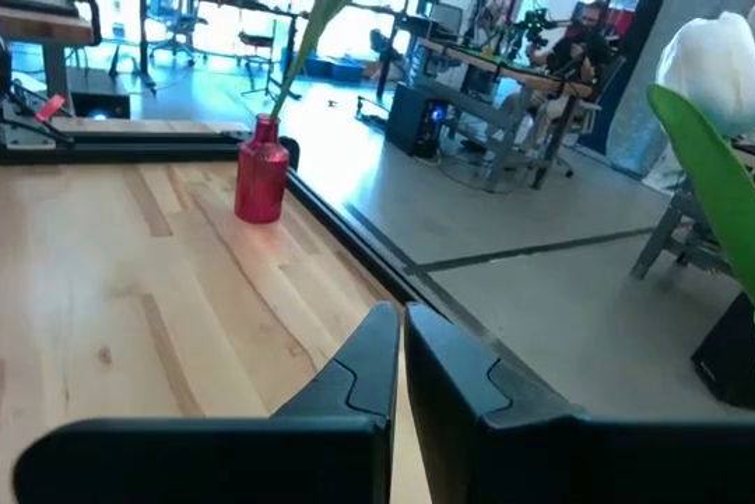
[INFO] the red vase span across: 2.2 inches.
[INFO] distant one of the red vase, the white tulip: The red vase.
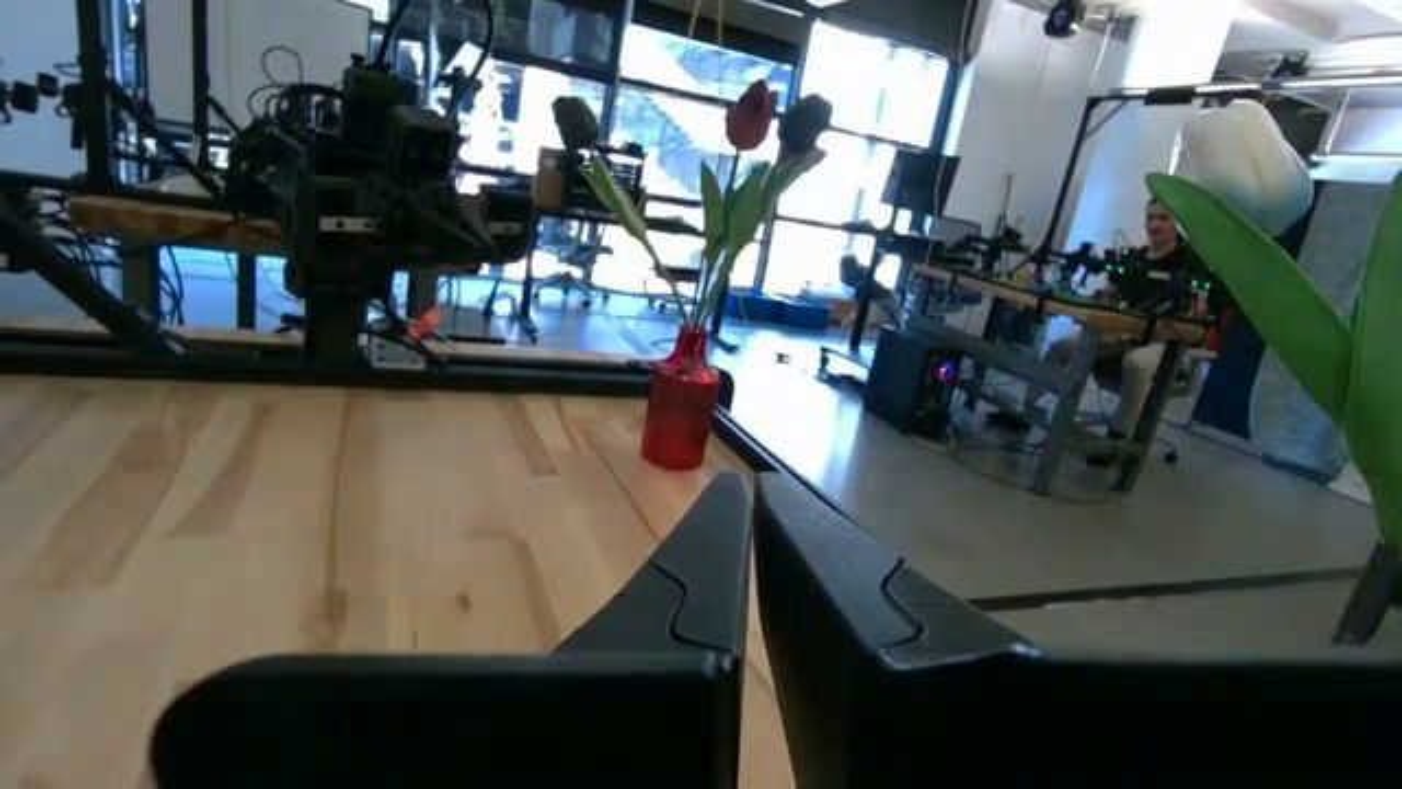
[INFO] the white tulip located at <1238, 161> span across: 1.5 inches.
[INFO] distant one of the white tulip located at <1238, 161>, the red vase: The red vase.
